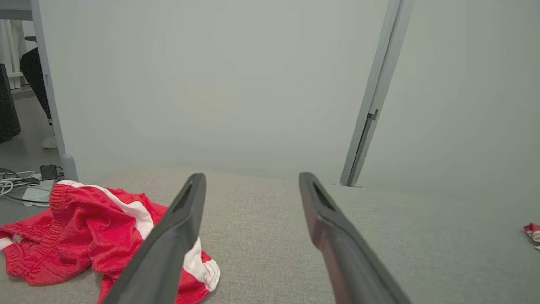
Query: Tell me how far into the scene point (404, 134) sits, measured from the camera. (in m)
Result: Approximately 0.785 meters.
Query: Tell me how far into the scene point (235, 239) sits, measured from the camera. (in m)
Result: Approximately 0.323 meters.
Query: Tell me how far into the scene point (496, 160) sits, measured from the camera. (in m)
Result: Approximately 0.810 meters.
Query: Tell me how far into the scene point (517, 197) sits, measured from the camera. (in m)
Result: Approximately 0.860 meters.
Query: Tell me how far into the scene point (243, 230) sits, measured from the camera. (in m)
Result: Approximately 0.342 meters.
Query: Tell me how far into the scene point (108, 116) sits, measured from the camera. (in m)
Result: Approximately 0.716 meters.
